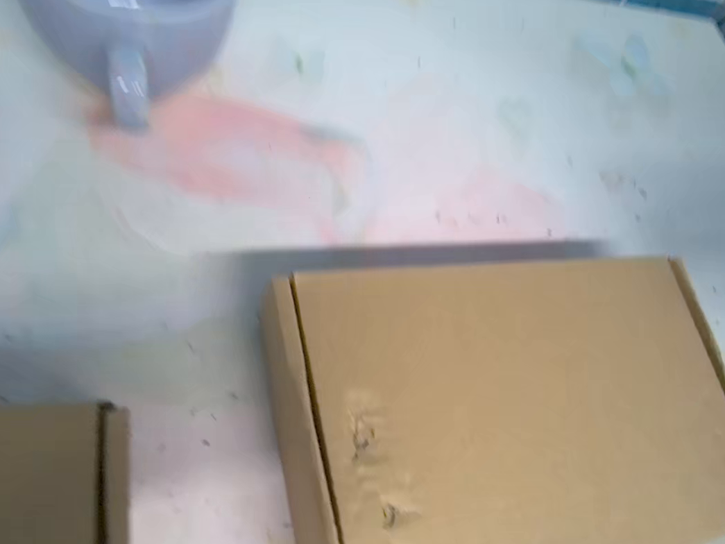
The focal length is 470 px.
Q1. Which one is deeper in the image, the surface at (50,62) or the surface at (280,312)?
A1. The more distant is the surface at (50,62).

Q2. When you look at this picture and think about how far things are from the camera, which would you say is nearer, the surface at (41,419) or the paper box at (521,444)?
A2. the surface at (41,419)

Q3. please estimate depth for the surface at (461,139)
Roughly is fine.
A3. 16 inches, roughly.

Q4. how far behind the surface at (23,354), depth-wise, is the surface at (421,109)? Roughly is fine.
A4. The surface at (421,109) sits 7 inches further back.

